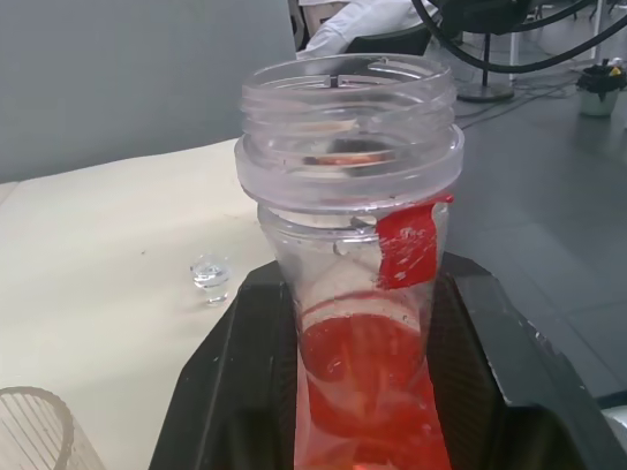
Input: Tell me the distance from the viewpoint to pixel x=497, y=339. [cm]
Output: Depth: 6.2 cm.
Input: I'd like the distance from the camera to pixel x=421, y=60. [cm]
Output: It's 7.3 cm away.
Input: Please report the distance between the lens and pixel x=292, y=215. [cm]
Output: Estimated at 6.9 cm.
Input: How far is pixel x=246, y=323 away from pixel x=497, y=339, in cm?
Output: approx 3.6 cm
